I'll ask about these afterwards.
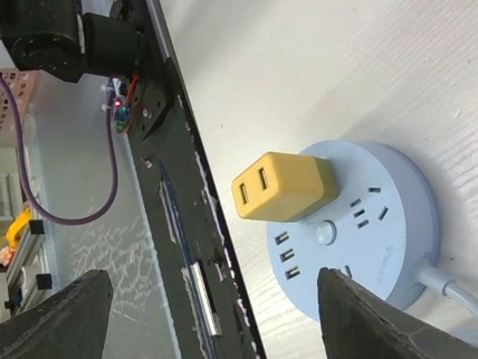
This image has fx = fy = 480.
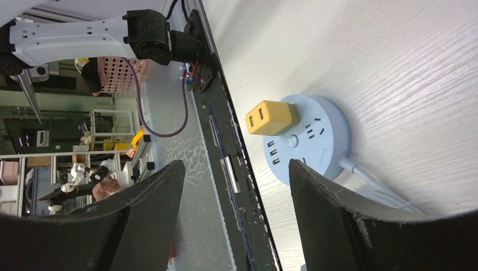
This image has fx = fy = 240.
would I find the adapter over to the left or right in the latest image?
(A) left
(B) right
B
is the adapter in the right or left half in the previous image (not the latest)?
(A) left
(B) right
B
